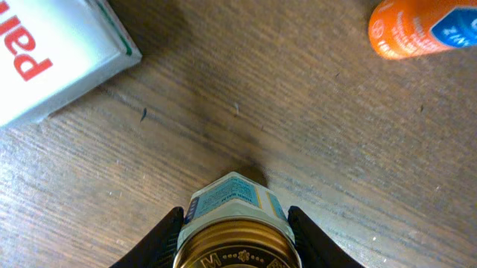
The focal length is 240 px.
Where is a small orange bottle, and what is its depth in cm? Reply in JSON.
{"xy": [418, 27], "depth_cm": 8.5}
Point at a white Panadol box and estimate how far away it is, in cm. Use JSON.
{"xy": [68, 48], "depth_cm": 7.6}
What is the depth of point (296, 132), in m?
0.116
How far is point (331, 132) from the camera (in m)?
0.118
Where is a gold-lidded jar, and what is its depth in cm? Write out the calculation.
Position in the image: (239, 243)
Opposite edges: (183, 242), (291, 242)
Apparent size = 291 - 183 = 108 px
Actual size ≈ 3.2 cm
Distance = focal length × actual size / apparent size = 240 × 3.2 / 108 = 7.1 cm
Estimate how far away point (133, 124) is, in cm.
10.8
